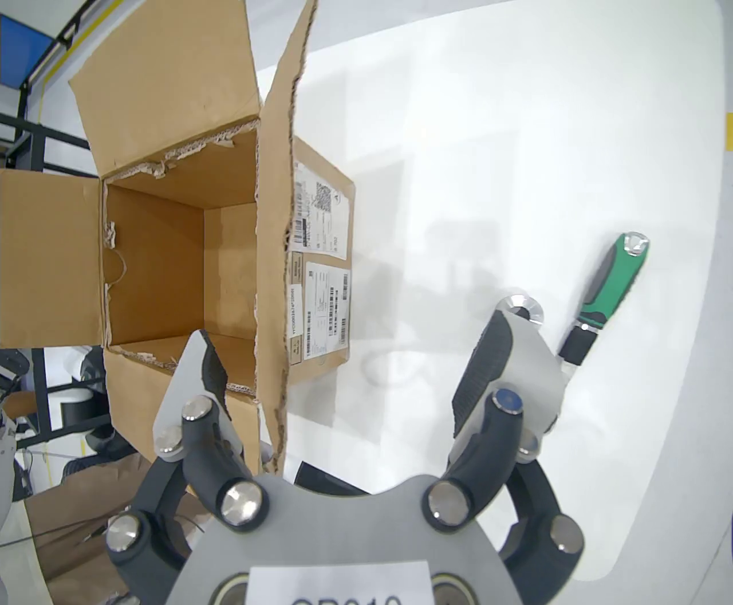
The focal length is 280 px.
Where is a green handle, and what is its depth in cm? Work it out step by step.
Position in the image: (625, 259)
Endpoints: (588, 323), (640, 233)
Apparent span = sqrt((640 - 588)**2 + (323 - 233)**2) = 104 px
Physical span ~ 8.7 cm
Depth = focal length * physical span / apparent span = 280 * 8.7 / 104 = 23.4 cm
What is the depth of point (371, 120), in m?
0.333
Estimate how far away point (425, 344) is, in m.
0.323
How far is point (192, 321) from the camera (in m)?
0.488
